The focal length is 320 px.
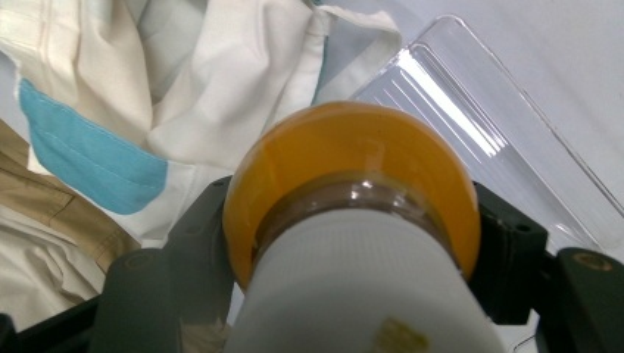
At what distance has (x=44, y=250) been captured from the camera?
409 millimetres

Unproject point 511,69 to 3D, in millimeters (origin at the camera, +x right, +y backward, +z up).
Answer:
(162, -258, 86)

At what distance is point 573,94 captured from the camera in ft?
0.837

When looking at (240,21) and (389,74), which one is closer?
(240,21)

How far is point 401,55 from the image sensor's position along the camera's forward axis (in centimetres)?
26.6

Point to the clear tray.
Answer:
[486,125]

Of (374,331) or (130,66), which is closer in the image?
(374,331)

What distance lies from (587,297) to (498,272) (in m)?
0.019

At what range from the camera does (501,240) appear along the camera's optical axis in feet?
0.241

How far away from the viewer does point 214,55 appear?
224 millimetres

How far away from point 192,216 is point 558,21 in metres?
0.305

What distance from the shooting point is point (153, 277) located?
0.199ft

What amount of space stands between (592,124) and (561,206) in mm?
72

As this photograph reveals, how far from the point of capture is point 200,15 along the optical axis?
27.6cm

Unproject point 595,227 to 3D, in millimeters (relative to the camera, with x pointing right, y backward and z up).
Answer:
(247, -277, -45)

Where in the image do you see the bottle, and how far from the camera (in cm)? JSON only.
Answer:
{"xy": [349, 184], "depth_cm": 6.8}

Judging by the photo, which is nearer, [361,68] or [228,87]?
[228,87]

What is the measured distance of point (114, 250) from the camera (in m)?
0.407
